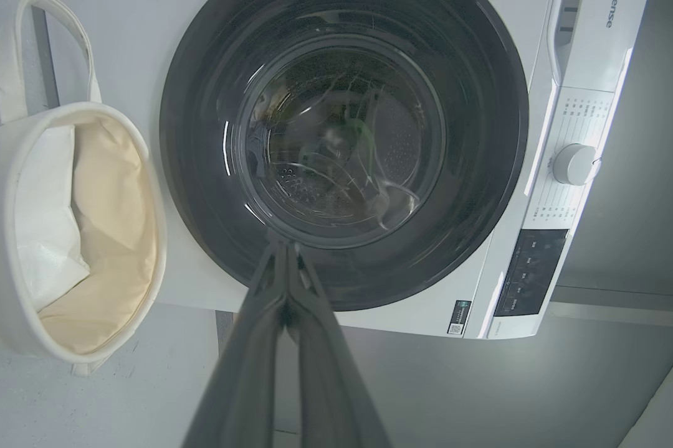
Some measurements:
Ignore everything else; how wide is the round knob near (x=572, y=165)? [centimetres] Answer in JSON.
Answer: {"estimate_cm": 5.8}
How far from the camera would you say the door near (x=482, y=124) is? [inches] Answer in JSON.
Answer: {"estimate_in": 15.4}
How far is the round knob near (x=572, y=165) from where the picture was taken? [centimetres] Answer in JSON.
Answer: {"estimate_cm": 39.5}
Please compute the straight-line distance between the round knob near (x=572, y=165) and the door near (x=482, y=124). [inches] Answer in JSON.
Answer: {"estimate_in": 5.5}
